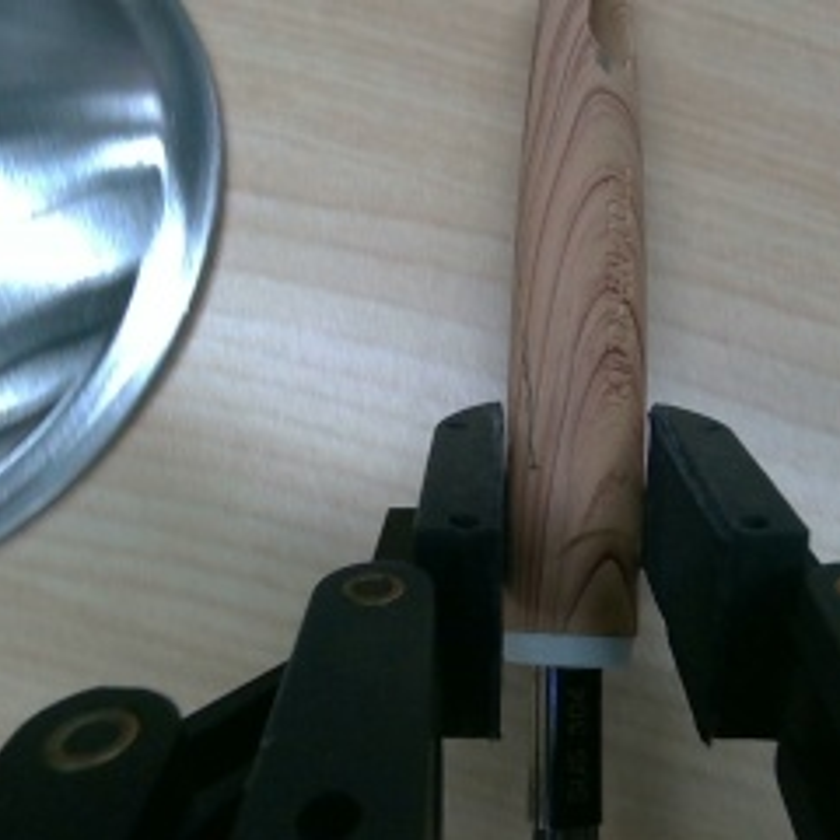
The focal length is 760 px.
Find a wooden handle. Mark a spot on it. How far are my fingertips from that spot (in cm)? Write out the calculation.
Where the fingertips would meet: at (572, 464), depth ~ 11.2 cm
Wooden handle: at (579, 316), depth ~ 9.3 cm
Forward = object depth - fingertip depth = 9.3 - 11.2 = -1.9 cm
Right of the fingertips ~ -0.1 cm
Down from the fingertips ~ -1.9 cm
Straight-line distance = sqrt(forward**2 + right**2 + down**2) = sqrt((-1.9)**2 + (-0.1)**2 + (-1.9)**2) = 2.7 cm
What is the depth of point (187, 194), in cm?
13.3
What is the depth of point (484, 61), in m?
0.14
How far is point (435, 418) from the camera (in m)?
0.13
